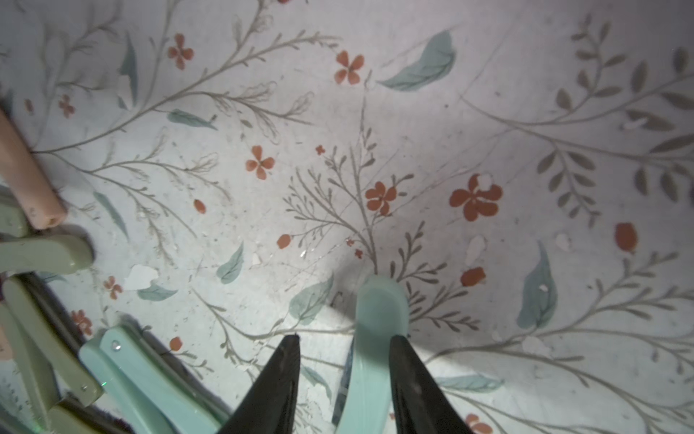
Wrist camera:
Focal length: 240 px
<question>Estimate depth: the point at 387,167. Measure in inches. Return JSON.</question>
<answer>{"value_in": 4}</answer>
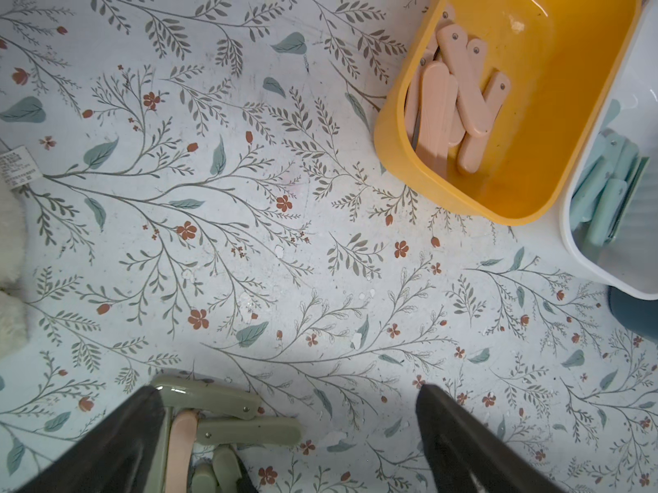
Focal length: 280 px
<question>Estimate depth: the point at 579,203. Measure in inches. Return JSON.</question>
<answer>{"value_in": 13}</answer>
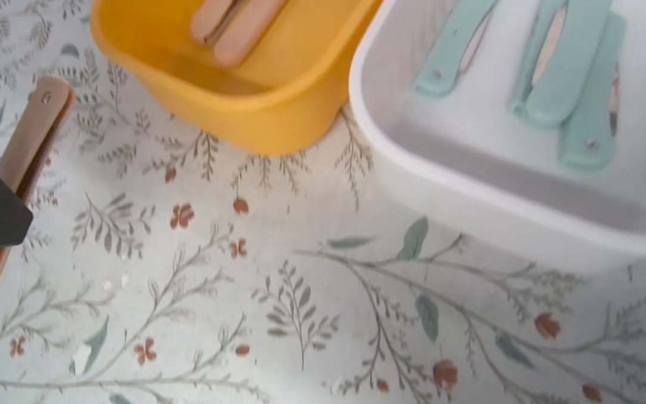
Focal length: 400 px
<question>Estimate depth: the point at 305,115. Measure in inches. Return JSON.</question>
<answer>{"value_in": 9}</answer>
